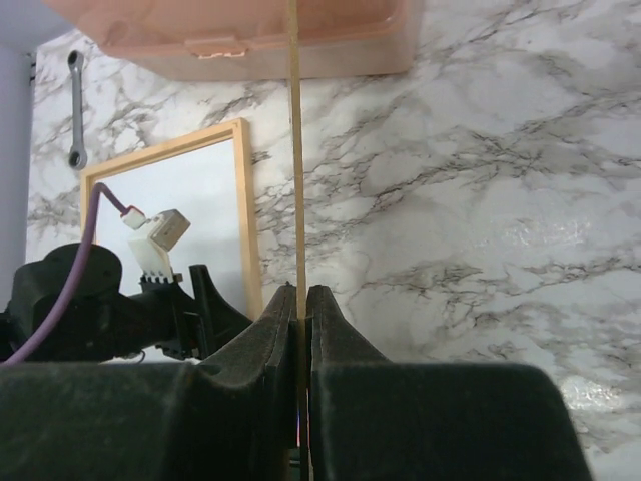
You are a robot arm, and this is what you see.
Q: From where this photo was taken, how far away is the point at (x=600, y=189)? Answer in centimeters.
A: 38.3
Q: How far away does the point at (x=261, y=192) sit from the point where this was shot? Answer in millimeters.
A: 542
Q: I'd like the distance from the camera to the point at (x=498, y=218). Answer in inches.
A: 16.5
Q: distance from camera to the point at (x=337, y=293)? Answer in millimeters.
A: 485
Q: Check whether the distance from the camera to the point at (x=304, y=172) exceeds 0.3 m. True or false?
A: true
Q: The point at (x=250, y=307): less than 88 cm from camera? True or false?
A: true
